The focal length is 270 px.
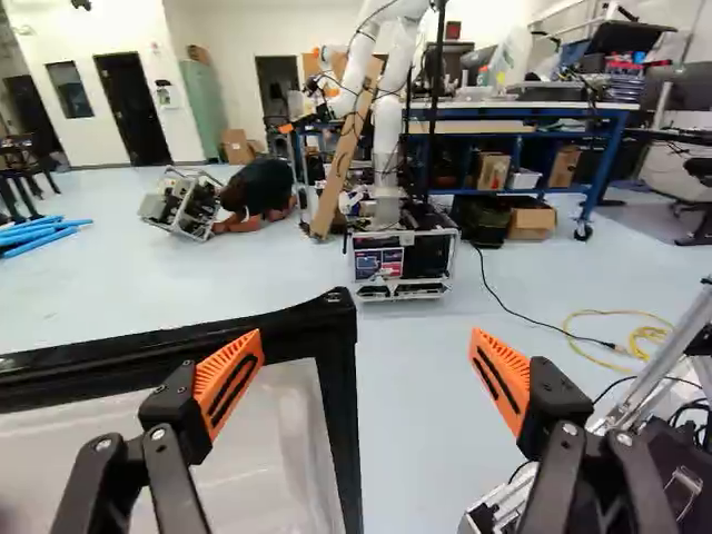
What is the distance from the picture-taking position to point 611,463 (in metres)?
0.098

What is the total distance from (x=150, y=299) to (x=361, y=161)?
6.483 feet

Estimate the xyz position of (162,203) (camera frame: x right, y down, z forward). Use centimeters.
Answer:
(-159.0, -58.8, 204.9)

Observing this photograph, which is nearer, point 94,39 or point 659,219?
point 659,219

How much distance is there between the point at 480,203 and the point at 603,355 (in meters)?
1.417

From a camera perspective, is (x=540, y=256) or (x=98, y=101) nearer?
(x=540, y=256)

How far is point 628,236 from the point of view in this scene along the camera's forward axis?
2329 millimetres

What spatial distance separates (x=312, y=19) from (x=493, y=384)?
652.9cm

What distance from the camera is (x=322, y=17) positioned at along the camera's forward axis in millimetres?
4595

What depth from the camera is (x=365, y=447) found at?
0.865 meters

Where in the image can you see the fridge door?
(336, 401)

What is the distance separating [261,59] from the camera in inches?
192.96

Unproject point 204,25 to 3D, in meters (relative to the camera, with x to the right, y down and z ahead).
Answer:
(-2.906, -4.528, 4.583)

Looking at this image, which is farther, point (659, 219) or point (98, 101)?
point (98, 101)

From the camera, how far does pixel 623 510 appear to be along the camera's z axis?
0.082 m

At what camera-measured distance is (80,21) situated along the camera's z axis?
160.16 inches

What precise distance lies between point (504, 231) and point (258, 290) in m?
1.877

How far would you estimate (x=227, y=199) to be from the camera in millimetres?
2220
